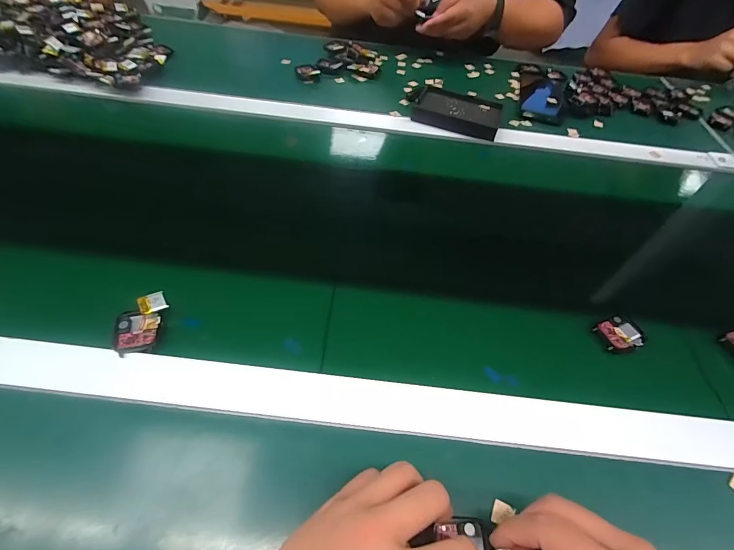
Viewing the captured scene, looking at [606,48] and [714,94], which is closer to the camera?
[714,94]

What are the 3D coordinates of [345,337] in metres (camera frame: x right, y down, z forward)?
(-0.021, 0.060, 0.349)

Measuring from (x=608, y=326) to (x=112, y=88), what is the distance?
0.743 m

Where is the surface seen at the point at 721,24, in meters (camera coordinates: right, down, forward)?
(0.905, -0.639, 0.925)

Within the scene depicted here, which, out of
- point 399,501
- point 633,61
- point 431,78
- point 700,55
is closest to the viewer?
point 399,501

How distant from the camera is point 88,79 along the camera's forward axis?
557mm

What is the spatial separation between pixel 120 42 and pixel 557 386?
846 millimetres

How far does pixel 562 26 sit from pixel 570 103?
276 millimetres

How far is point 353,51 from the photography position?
0.686 metres

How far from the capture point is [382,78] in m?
0.670

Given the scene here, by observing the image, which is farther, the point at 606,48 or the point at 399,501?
the point at 606,48

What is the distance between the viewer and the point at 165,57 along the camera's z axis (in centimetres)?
61.7

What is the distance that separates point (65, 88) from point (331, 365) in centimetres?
60.7

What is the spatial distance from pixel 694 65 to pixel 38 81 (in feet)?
4.274

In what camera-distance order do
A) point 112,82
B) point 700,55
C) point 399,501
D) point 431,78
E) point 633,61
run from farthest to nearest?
point 633,61 → point 700,55 → point 431,78 → point 112,82 → point 399,501

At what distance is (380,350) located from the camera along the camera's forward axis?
1.151 ft

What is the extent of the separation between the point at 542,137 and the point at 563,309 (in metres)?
0.537

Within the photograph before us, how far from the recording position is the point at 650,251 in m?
0.720

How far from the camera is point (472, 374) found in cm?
33.3

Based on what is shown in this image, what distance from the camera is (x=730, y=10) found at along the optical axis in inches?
35.53

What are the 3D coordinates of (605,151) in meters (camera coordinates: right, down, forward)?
(0.384, -0.198, 0.583)

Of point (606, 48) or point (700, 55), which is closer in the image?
point (700, 55)

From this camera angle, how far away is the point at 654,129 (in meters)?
0.650
